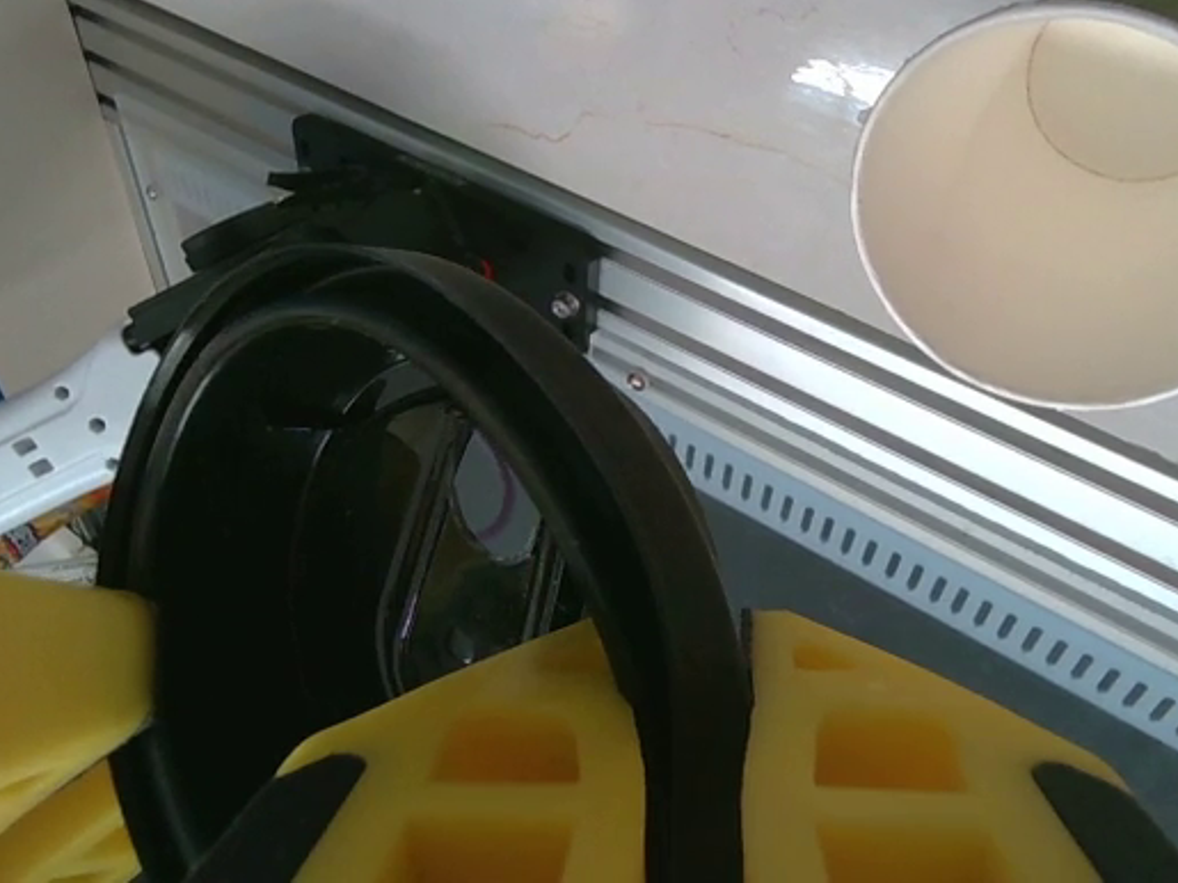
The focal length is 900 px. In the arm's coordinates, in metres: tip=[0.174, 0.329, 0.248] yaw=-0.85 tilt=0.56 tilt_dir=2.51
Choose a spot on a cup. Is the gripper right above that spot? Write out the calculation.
Cup: pixel (1085, 191)
Going straight down, the gripper lands at: (1117, 71)
Error right in the image ≈ 0.000 m
Error up in the image ≈ -0.037 m
Image right, in the arm's axes = (cos(yaw), sin(yaw)) = (cos(-0.85), sin(-0.85)) = (0.660, -0.751)
Image up, in the arm's axes = (-sin(yaw), cos(yaw)) = (0.751, 0.660)
Move = error right × image right + error up × image up = 0.000 × (0.660, -0.751) + (-0.037) × (0.751, 0.660) = (-0.028, -0.024) m
New position = tip + move = (0.174, 0.329) + (-0.028, -0.024) = (0.146, 0.305) m
Distance to move = √((-0.028)² + (-0.024)²) = 0.037 m
Lined up (within 0.02 m)? 0.037 ≥ 0.02, so no
